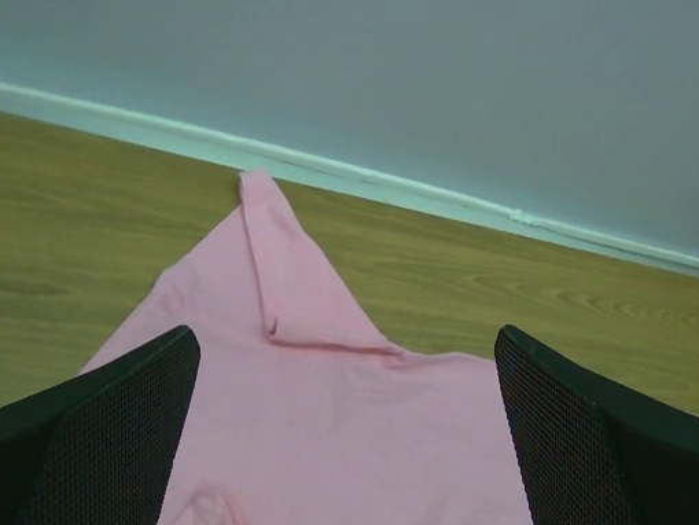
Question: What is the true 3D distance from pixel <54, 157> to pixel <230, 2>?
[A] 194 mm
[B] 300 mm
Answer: [A]

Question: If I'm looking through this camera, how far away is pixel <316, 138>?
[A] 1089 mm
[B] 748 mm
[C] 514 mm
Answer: [C]

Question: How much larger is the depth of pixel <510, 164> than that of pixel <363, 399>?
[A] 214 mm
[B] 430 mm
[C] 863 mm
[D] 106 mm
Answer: [D]

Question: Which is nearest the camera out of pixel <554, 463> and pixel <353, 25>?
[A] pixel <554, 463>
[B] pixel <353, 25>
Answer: [A]

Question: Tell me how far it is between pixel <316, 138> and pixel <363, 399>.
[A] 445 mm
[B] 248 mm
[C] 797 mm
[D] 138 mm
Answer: [B]

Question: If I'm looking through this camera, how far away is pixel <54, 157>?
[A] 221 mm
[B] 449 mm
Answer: [B]

